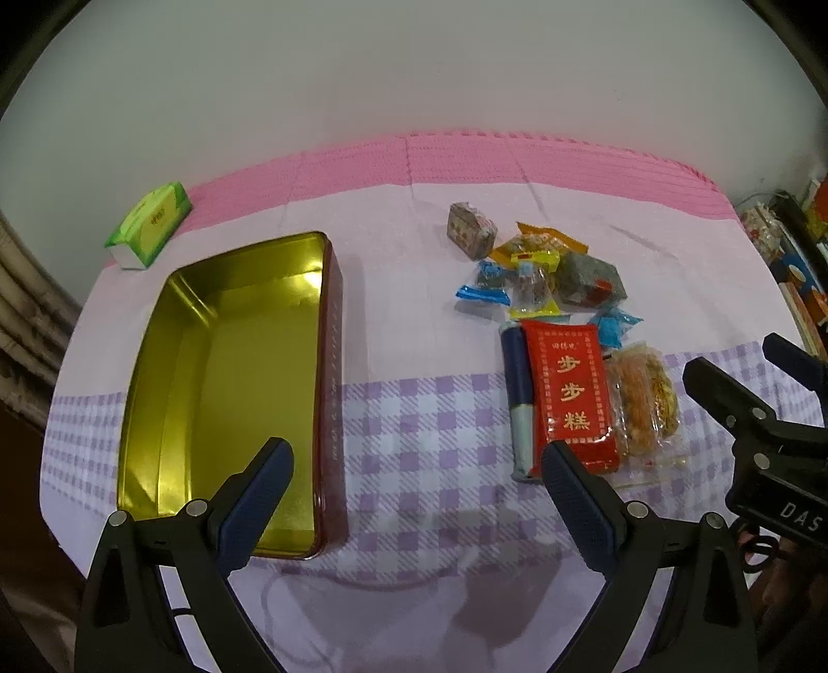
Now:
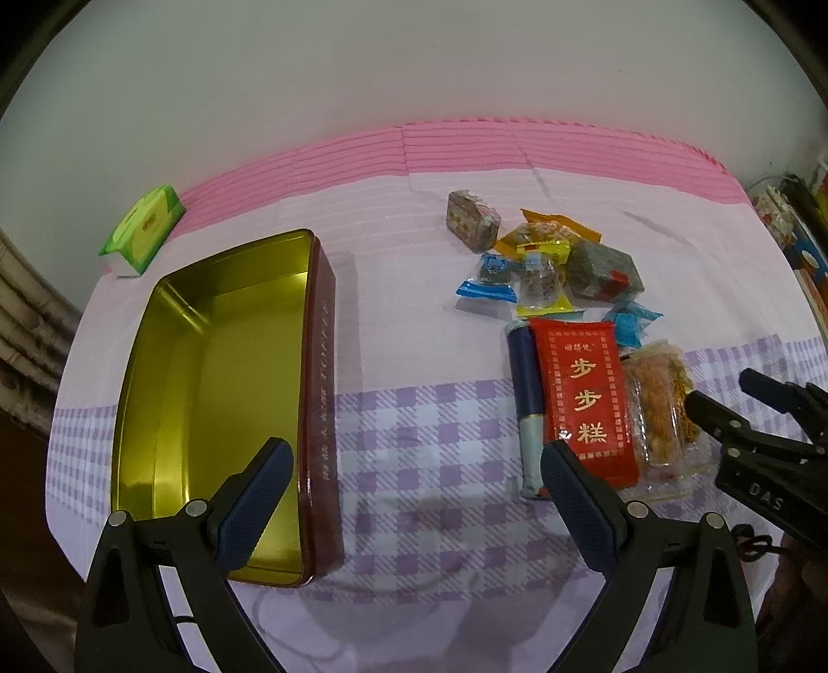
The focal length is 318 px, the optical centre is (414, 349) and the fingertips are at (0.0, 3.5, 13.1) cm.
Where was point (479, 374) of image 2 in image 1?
[475, 368]
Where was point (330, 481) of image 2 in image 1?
[338, 462]
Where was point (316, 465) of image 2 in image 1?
[327, 446]
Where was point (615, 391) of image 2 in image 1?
[597, 385]
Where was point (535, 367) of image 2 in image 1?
[526, 363]
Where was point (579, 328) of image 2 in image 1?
[565, 329]
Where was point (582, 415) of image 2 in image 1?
[567, 405]
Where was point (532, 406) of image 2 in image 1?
[522, 397]
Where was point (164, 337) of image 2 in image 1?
[173, 329]
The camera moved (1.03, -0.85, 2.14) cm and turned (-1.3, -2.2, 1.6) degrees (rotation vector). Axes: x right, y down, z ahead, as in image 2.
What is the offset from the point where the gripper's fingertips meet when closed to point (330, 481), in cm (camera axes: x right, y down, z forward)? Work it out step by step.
Match in image 1: (338, 462)
Lens distortion: too large to triangulate
Depth by eye ≈ 16.8 cm
Right of the camera ≈ -4.9 cm
Down from the camera ≈ 7.7 cm
From the fingertips = (right, down, depth) − fingertips = (-4.9, 7.7, 16.8) − (0.0, 3.5, 13.1) = (-4.9, 4.2, 3.7) cm
If I closed now, would that point be between the fingertips? no
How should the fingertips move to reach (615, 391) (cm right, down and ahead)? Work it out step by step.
Match in image 1: (597, 385)
Lens distortion: too large to triangulate
Depth by eye ≈ 16.1 cm
Right of the camera ≈ 11.9 cm
Down from the camera ≈ 2.5 cm
From the fingertips = (right, down, depth) − fingertips = (11.9, 2.5, 16.1) − (0.0, 3.5, 13.1) = (11.9, -1.0, 3.0) cm
If I closed now, would that point be between the fingertips? no
